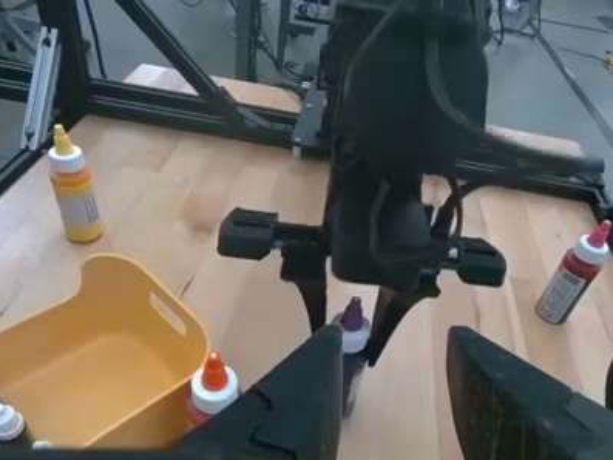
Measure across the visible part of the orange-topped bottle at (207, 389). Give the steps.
Physical size: about 3.5 cm
Edge pixels: (187, 408), (231, 368)
Size in the image = sqrt((231 - 187)^2 + (408 - 368)^2) = 59 px
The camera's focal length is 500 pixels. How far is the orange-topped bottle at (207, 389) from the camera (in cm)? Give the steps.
Distance = focal length * physical size / size in the image = 500 * 3.5 / 59 = 29.7 cm
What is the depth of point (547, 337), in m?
0.50
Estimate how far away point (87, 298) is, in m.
0.40
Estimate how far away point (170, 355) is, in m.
0.39
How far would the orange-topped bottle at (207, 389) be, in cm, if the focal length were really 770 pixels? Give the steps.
Distance = focal length * physical size / size in the image = 770 * 3.5 / 59 = 45.7 cm
